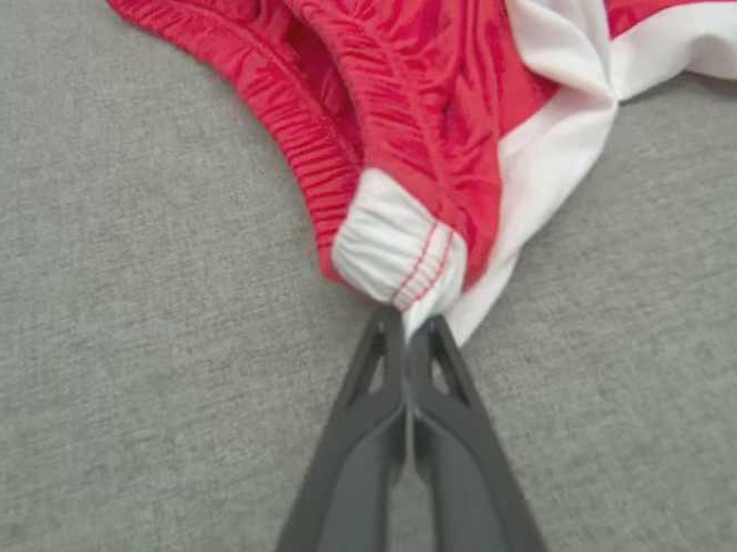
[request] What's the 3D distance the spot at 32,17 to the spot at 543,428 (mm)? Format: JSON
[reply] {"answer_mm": 237}
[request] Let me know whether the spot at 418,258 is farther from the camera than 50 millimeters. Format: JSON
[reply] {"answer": true}
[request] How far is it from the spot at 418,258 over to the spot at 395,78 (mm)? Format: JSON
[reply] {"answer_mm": 55}
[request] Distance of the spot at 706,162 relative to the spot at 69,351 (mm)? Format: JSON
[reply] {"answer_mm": 171}
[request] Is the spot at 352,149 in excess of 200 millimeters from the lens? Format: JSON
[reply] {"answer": false}
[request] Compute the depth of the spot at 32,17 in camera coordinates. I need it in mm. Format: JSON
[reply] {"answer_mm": 218}
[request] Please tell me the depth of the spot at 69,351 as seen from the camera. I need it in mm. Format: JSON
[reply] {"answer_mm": 131}
